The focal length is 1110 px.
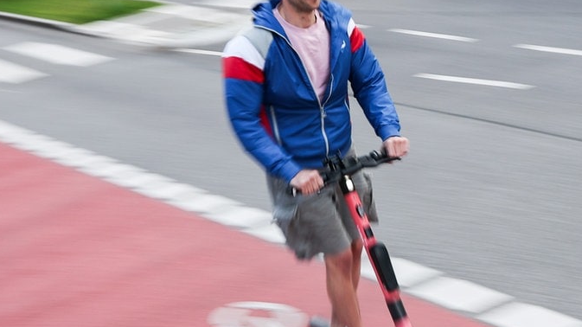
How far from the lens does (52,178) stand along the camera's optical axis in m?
10.5

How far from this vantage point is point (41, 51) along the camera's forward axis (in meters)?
19.3

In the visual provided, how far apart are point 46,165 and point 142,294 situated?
4204 millimetres

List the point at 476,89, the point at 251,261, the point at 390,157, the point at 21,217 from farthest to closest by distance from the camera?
the point at 476,89
the point at 21,217
the point at 251,261
the point at 390,157

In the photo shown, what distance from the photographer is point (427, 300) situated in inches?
251

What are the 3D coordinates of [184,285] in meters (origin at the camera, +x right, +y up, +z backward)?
(-0.68, -0.79, -7.21)

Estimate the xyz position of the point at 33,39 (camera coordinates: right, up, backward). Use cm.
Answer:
(-475, 229, -2103)

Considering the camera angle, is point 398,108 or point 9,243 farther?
point 398,108

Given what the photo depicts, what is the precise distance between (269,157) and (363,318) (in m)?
1.94

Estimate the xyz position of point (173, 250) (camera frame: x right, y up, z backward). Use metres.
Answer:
(-0.83, -0.62, -7.97)

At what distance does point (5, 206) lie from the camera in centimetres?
986

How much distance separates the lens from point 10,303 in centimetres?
740

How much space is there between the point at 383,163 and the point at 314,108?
438 millimetres

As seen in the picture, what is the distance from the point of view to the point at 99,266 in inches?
310

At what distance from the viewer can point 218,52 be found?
16.4 metres

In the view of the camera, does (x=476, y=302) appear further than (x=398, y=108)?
No

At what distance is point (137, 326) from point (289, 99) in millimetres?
2490

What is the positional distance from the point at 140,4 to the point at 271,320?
1641 cm

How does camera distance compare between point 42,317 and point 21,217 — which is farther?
point 21,217

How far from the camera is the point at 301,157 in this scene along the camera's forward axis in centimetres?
482

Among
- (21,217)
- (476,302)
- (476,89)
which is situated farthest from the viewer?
(476,89)

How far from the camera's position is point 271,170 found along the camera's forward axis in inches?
180

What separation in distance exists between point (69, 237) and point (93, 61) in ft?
29.3
